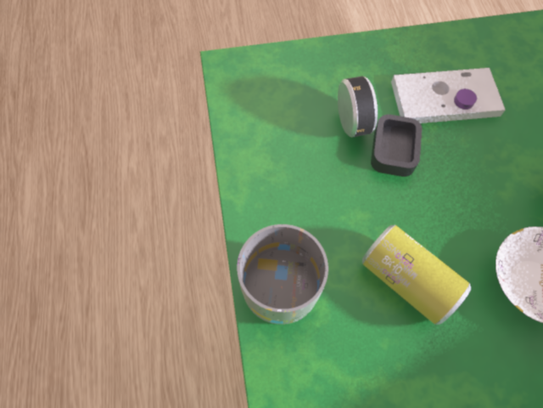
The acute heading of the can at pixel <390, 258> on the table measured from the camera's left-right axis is 43°.
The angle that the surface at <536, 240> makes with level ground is 49°.
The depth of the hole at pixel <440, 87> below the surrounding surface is 1.5 cm.
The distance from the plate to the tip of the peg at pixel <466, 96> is 1.1 cm.
